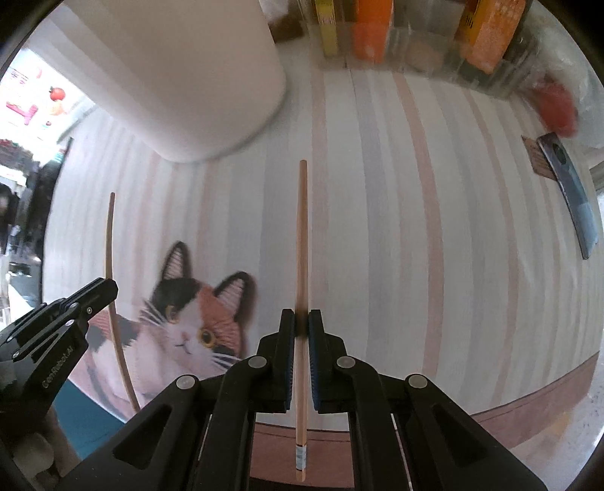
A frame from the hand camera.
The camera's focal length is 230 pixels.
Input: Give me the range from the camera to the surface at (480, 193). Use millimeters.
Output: 169
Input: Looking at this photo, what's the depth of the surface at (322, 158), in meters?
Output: 0.184
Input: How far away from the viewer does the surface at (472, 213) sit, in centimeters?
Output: 17.1
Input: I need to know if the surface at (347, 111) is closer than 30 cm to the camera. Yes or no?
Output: yes
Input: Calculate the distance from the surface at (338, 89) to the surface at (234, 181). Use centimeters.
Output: 13.0
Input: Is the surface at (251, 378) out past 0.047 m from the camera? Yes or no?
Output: yes
